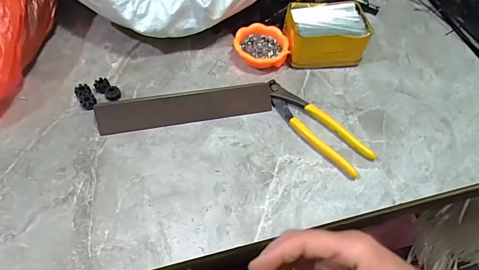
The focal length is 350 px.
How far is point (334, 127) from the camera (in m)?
0.430
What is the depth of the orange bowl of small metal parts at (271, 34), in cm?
50.1
